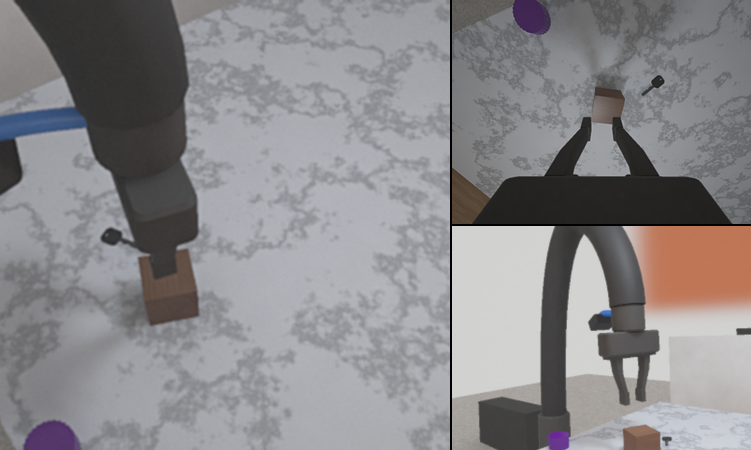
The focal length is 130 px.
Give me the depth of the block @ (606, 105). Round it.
22 cm
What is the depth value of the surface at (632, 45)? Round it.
23 cm
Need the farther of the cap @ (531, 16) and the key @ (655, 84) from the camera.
The key
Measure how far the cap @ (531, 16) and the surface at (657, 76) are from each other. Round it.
23 cm
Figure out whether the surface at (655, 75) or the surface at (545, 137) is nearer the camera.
The surface at (655, 75)
